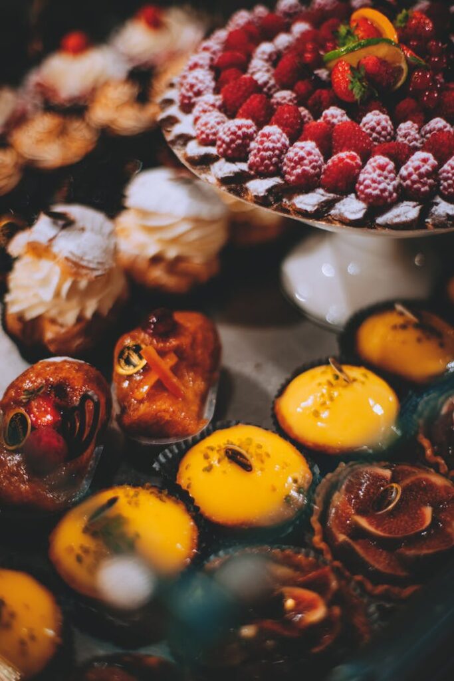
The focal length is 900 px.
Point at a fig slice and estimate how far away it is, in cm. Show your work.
Position in the image: (396, 522)
Endpoints: (358, 527), (431, 518)
Span in the image = sqrt((431 - 358)**2 + (527 - 518)**2) = 74 px
Real span ~ 3.8 cm
Distance = focal length * real span / span in the image = 900 * 3.8 / 74 = 46.2 cm
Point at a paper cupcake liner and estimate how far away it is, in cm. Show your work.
Position in the image: (228, 533)
Endpoints: (165, 451), (302, 538)
Span in the image = sqrt((302 - 165)**2 + (538 - 451)**2) = 162 px
Real span ~ 8.7 cm
Distance = focal length * real span / span in the image = 900 * 8.7 / 162 = 48.3 cm
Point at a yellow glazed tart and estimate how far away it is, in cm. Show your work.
Position in the image: (123, 535)
Endpoints: (50, 549), (193, 521)
Span in the image = sqrt((193 - 50)**2 + (549 - 521)**2) = 146 px
Real span ~ 7.4 cm
Distance = focal length * real span / span in the image = 900 * 7.4 / 146 = 45.6 cm
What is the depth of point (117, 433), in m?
0.535
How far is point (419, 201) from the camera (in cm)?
52.0
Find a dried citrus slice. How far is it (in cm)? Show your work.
Position in the image: (373, 50)
Endpoints: (327, 52), (405, 59)
Span in the image = sqrt((405 - 327)**2 + (59 - 52)**2) = 78 px
Real span ~ 4.9 cm
Distance = focal length * real span / span in the image = 900 * 4.9 / 78 = 56.5 cm
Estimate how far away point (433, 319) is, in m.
0.568
